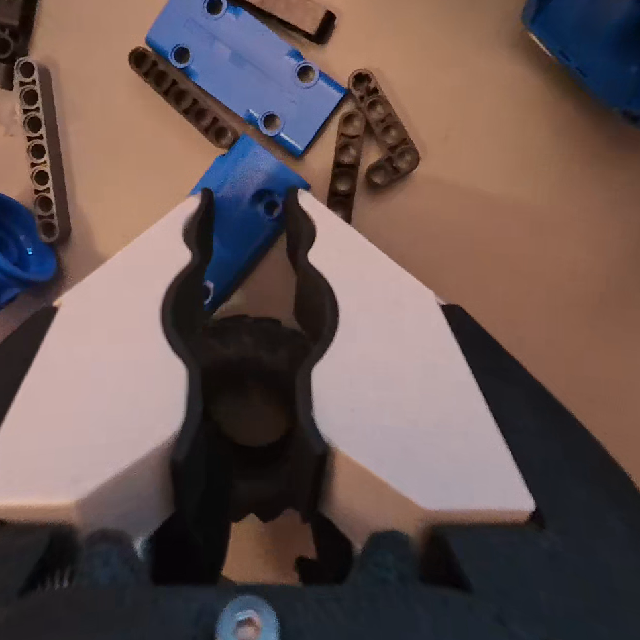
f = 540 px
camera-to-grey tabletop at x=522, y=255 distance: 16.1cm
depth reading for the larger blue panel at x=247, y=64: 14.2cm
viewer distance to the straight grey beam at x=42, y=147: 15.1cm
depth to the small blue panel at x=239, y=217: 15.1cm
